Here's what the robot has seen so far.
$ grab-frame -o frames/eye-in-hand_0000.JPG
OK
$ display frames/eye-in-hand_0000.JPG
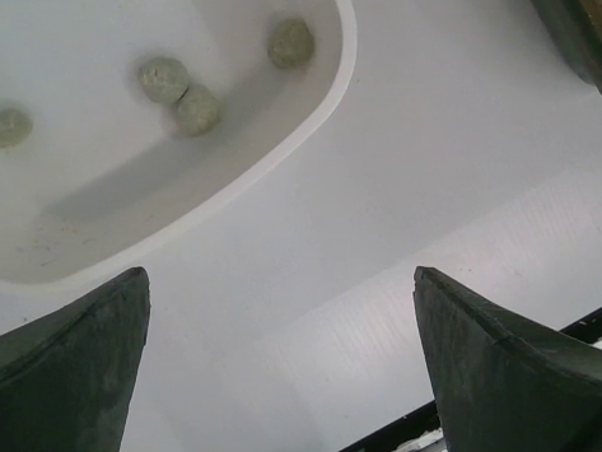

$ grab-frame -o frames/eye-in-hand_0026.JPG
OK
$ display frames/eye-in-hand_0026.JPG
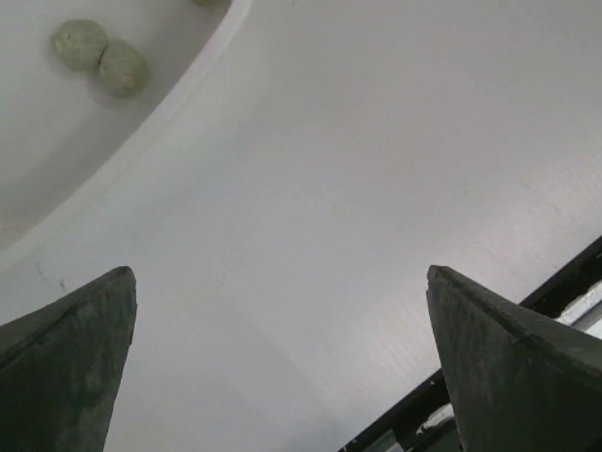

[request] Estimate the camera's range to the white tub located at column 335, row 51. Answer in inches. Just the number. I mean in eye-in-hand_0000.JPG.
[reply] 11
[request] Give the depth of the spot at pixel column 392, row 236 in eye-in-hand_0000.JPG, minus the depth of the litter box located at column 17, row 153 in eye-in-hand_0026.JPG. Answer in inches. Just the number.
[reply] 2
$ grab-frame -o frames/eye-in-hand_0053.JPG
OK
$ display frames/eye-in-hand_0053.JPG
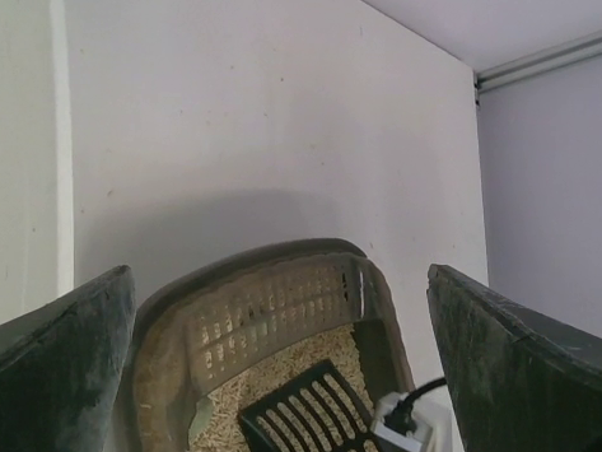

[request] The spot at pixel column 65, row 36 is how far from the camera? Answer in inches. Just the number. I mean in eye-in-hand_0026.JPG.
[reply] 11
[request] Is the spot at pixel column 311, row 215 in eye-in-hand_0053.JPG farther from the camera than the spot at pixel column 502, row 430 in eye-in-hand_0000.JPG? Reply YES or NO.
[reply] YES
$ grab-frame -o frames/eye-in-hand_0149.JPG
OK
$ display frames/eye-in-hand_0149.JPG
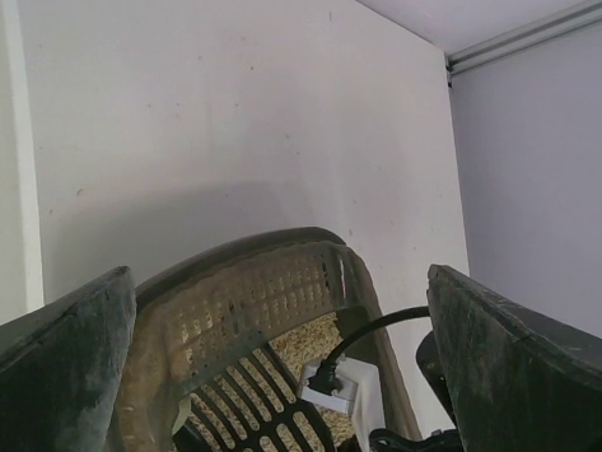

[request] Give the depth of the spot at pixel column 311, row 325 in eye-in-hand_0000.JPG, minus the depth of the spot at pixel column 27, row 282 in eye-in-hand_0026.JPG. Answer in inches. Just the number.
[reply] 2
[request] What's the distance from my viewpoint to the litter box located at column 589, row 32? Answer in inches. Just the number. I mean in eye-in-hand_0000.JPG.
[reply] 11
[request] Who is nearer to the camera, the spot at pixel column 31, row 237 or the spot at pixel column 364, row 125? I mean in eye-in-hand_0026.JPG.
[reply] spot at pixel column 31, row 237
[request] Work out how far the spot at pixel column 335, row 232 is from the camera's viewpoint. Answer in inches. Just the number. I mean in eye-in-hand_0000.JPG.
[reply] 14
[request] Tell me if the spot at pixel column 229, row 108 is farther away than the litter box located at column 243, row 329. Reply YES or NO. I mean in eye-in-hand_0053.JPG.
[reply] YES
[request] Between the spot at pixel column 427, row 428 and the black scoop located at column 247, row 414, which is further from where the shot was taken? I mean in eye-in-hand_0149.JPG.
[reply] spot at pixel column 427, row 428
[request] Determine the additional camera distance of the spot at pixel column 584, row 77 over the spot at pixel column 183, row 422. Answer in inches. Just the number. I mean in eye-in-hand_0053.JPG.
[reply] 18
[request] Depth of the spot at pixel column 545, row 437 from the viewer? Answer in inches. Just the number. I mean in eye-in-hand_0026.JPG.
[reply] 3
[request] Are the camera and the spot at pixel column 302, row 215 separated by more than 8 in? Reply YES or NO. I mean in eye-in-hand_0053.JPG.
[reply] YES
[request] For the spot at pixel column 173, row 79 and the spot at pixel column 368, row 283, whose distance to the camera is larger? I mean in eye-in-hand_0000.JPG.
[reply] spot at pixel column 368, row 283
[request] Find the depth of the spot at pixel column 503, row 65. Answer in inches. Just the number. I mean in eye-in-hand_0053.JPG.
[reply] 32
